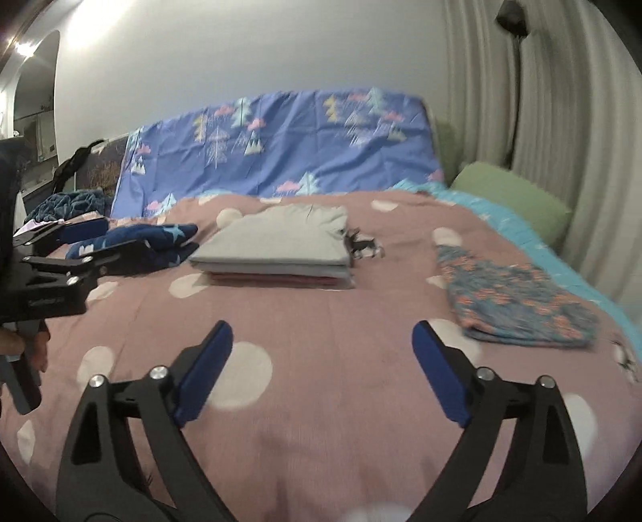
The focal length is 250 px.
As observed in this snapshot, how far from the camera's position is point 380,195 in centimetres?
70.0

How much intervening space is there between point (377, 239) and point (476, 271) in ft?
0.735

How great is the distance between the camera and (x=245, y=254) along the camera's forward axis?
0.348m

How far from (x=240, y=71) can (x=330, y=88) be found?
0.460 metres

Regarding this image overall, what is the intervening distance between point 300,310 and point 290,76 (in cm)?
115.6

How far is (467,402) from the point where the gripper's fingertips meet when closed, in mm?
84

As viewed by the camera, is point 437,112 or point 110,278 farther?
point 437,112

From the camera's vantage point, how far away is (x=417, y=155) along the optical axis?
92.5 cm

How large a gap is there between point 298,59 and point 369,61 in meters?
0.359

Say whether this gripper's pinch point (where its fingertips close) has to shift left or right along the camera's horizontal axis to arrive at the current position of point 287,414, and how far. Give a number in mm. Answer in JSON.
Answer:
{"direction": "left", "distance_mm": 28}

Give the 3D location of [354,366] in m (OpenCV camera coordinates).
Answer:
(0.030, 0.101, 0.209)

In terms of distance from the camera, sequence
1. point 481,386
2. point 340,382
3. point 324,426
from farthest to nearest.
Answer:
1. point 340,382
2. point 324,426
3. point 481,386

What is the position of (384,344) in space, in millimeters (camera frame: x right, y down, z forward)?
(62, 87, 227)

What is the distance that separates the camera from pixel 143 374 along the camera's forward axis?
194 mm

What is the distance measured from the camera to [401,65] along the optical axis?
3.209 ft

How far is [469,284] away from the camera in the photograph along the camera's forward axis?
0.310 meters

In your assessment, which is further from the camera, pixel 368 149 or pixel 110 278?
pixel 368 149

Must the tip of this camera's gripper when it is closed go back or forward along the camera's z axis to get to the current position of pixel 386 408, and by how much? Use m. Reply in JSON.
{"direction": "forward", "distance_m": 0.038}

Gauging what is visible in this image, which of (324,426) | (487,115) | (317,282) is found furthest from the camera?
(487,115)

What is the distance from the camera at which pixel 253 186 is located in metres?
0.918

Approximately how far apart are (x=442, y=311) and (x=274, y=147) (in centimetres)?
89.5

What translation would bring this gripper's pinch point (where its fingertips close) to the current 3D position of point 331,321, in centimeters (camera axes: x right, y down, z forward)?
(1.0, 3.5, 13.7)

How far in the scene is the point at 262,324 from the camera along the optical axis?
0.265 meters

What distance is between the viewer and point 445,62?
3.153ft

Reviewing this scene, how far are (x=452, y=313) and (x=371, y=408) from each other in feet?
0.516

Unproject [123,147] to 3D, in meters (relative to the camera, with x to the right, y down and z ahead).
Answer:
(-1.013, -0.550, 0.874)
